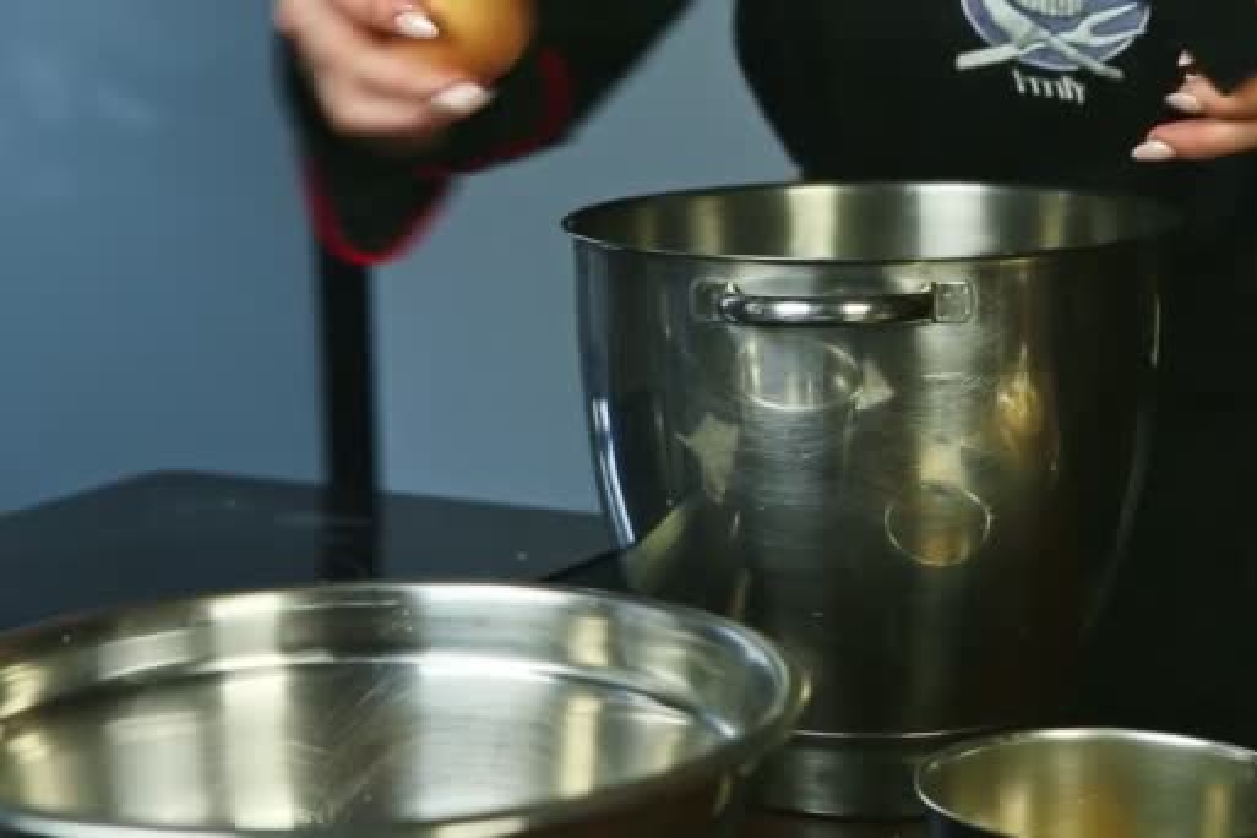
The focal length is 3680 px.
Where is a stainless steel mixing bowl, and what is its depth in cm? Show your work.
Location: (875, 442)
Edges: (773, 187), (993, 726)
Size in the image = √((993 - 773)² + (726 - 187)²) = 582 px
Physical size ≈ 21.7 cm
Depth = focal length × physical size / size in the image = 3680 × 21.7 / 582 = 137.2 cm
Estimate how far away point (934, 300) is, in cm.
133.3
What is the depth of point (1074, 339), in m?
1.37
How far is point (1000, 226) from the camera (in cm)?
153.0
